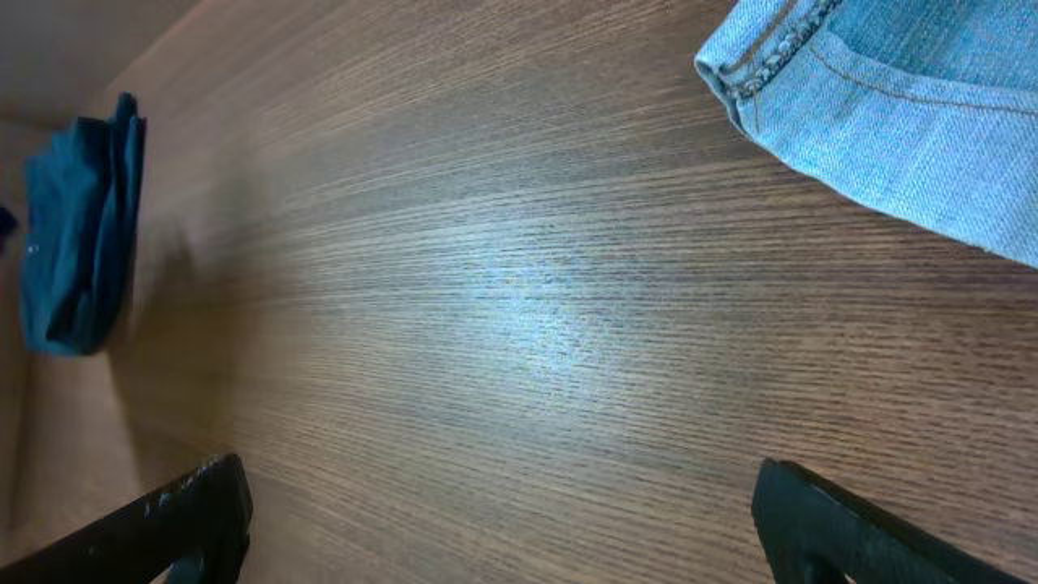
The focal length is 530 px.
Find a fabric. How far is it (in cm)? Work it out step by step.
Position in the image: (85, 172)
Opposite edges: (70, 354), (87, 118)
Span in pixels = √((87 − 70)² + (354 − 118)²) = 237 px
Real span ≈ 23.6 cm
Depth = focal length × real span ÷ span in pixels = 530 × 23.6 ÷ 237 = 52.8 cm
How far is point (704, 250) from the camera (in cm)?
16.7
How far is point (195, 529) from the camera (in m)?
0.077
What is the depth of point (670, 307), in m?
0.172
